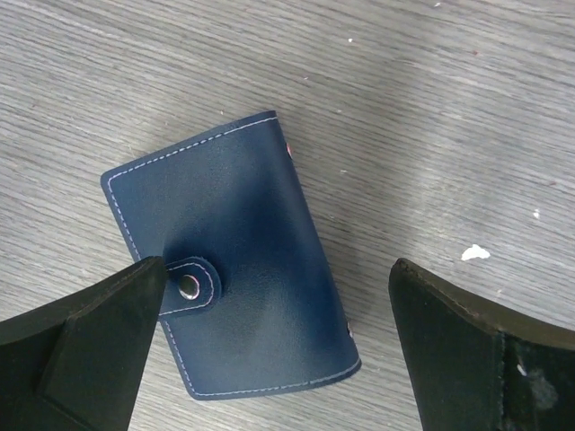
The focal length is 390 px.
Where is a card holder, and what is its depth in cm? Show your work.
Position in the image: (208, 204)
Endpoints: (185, 141), (283, 392)
Span in the image = √((283 - 185)² + (392 - 141)²) = 269 px
Physical span ≈ 10.4 cm
Depth = focal length · physical span / span in the image = 390 · 10.4 / 269 = 15.1 cm
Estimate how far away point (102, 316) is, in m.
0.100
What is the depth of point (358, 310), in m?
0.167
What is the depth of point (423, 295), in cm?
11.4
